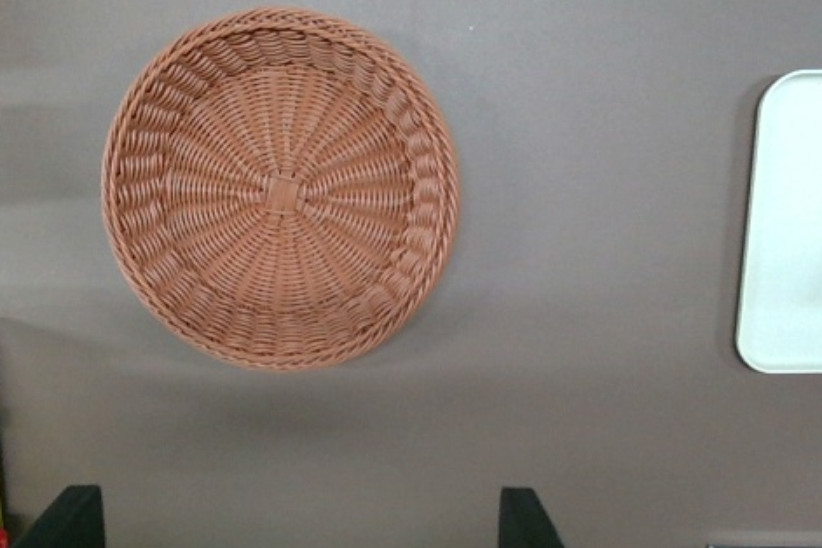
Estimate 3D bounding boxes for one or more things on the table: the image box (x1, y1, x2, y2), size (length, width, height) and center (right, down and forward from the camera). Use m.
round wicker basket: [103, 9, 459, 370], [0.283, 0.280, 0.055], [-0.108, -0.066, 0.569] m

